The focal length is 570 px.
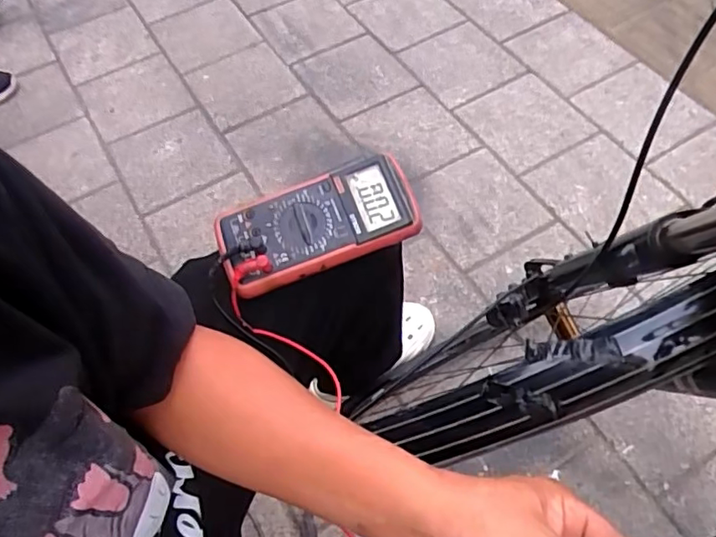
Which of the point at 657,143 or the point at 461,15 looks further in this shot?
the point at 461,15

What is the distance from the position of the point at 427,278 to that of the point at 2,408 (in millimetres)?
925

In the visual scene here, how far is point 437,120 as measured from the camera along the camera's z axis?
1329 millimetres

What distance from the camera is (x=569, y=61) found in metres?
1.40

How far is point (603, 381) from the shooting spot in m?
0.37

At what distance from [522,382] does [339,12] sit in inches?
54.21

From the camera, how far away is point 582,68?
140.1cm

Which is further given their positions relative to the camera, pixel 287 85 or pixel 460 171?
pixel 287 85

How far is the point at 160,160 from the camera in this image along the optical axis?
1.27 metres

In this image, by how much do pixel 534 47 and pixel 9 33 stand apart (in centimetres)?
135.8

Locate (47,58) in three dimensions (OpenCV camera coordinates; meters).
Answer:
(-0.801, -0.542, 1.468)

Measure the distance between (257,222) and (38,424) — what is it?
304 mm

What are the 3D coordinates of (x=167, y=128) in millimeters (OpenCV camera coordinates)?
(-447, -329, 1337)

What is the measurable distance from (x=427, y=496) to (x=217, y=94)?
123.6cm

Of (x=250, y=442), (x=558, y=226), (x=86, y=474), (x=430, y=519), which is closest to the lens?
(x=86, y=474)

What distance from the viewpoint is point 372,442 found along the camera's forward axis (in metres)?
0.39

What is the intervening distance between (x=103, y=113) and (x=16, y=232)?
121.9cm

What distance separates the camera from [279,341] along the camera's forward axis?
546 mm

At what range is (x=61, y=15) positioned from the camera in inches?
60.50

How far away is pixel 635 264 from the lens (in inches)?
16.97

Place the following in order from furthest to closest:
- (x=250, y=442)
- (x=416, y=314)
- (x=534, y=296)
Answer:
(x=416, y=314), (x=534, y=296), (x=250, y=442)

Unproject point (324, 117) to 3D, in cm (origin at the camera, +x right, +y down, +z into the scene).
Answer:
(-7.8, -35.7, 134.5)

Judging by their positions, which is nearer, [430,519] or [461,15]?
[430,519]
